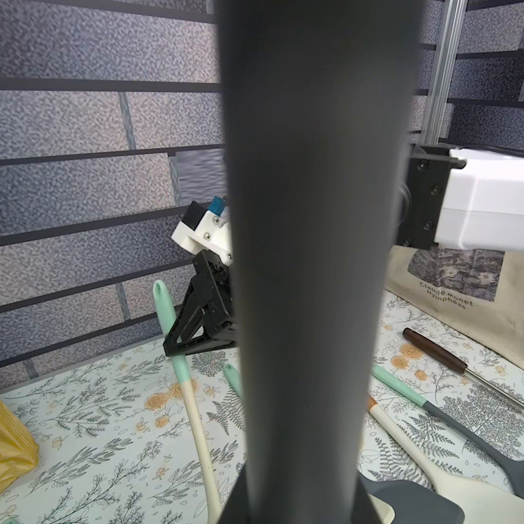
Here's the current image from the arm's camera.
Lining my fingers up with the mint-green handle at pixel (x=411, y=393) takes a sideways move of 7.0 inches right.
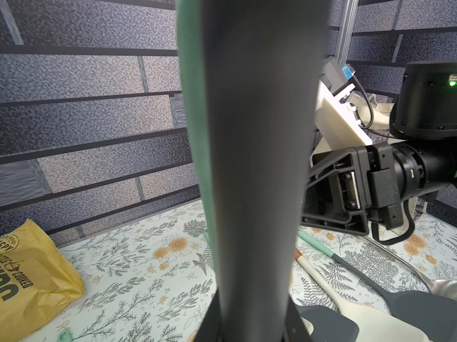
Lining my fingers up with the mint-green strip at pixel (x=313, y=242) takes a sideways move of 6.1 inches right.
